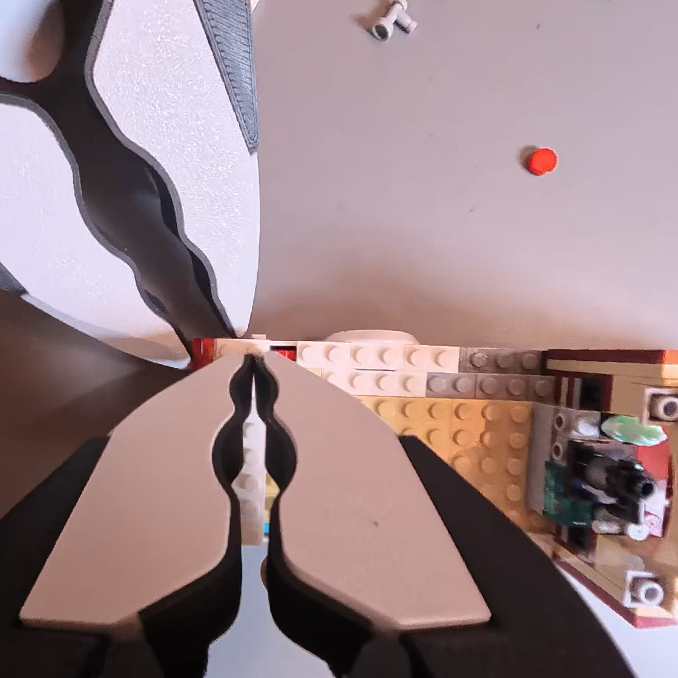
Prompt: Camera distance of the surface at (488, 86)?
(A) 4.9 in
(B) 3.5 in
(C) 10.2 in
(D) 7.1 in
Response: D

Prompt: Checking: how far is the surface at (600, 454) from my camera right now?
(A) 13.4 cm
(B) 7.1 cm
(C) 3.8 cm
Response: A

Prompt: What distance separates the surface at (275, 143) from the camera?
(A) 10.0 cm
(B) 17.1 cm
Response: B

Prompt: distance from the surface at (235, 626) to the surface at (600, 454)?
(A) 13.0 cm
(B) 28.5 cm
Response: A

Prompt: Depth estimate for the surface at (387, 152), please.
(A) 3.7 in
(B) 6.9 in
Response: B

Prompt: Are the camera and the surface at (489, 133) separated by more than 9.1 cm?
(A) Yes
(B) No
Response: A

